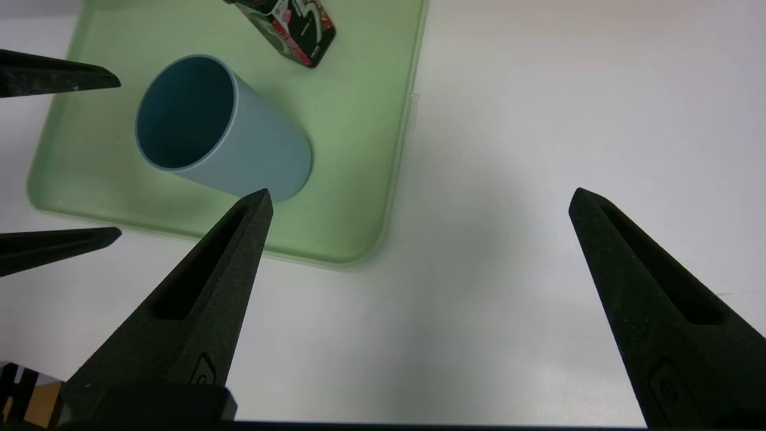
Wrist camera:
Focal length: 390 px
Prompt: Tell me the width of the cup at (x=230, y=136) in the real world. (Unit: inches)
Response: ~2.6 inches

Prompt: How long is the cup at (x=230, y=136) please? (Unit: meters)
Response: ~0.113 meters

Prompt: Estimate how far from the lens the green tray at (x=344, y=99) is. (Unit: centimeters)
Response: ~31.4 centimeters

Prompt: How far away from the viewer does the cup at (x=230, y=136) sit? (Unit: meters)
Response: ~0.210 meters

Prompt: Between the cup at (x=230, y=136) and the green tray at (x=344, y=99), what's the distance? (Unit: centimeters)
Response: ~12.7 centimeters

